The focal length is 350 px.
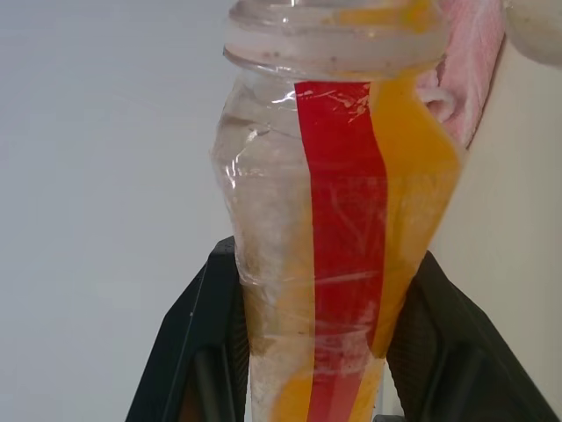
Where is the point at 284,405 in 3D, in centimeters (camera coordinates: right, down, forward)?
(0.1, 4.5, 8.1)

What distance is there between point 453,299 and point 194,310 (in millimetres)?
46

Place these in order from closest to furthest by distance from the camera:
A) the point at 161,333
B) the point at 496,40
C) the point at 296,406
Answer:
the point at 161,333 < the point at 296,406 < the point at 496,40

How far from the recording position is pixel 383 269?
62 millimetres

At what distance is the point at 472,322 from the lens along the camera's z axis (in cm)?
6.1

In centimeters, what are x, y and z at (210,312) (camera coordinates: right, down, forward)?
(-1.3, 1.8, 6.2)

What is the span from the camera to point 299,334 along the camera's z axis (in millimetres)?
68

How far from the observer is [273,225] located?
61 millimetres

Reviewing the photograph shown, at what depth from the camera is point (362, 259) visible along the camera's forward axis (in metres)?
0.06

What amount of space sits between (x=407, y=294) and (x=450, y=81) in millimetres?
423

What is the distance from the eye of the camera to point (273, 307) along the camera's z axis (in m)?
0.07

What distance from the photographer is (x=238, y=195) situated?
0.06 metres

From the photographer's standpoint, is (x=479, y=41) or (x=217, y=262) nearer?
(x=217, y=262)

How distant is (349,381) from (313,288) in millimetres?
28

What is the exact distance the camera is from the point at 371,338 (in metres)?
0.07

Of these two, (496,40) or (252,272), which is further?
(496,40)

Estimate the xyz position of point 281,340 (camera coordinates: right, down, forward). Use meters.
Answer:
(0.000, 0.026, 0.070)

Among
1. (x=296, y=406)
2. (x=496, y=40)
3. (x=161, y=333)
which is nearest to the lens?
(x=161, y=333)

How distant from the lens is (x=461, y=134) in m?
0.38

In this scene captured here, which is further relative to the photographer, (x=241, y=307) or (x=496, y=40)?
(x=496, y=40)

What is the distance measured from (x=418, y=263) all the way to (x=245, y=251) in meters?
0.03
